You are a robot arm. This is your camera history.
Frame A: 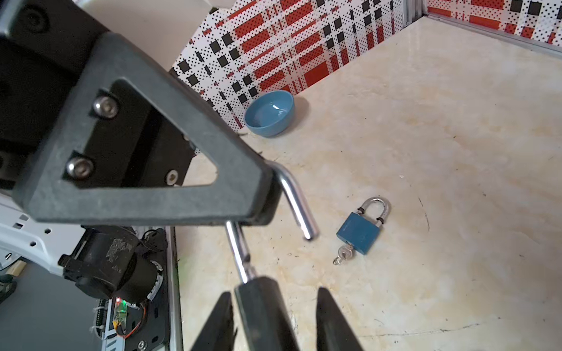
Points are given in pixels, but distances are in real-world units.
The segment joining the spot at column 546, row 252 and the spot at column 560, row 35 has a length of 0.40 m.
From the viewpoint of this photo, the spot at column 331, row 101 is 0.58 m away.
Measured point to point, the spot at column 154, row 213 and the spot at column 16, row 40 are 0.06 m apart.
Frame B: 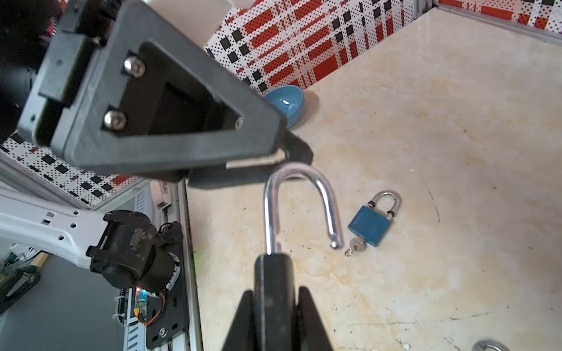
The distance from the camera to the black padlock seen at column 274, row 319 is 0.08 m.
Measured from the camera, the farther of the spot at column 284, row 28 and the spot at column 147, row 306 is the spot at column 284, row 28.
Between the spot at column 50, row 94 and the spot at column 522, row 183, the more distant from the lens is the spot at column 522, row 183.
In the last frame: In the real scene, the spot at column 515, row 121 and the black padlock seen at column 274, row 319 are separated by 0.49 m, point to point.
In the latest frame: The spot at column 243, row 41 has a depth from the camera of 0.59 m.
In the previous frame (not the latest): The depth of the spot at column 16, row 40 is 0.07 m.
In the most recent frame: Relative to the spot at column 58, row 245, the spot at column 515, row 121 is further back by 0.06 m.
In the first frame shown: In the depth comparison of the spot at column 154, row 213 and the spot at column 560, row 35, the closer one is the spot at column 154, row 213.
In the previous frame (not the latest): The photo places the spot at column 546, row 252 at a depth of 0.30 m.
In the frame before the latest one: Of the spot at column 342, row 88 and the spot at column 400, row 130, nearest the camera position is the spot at column 400, row 130.
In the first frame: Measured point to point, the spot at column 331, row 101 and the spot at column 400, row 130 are 0.17 m apart.
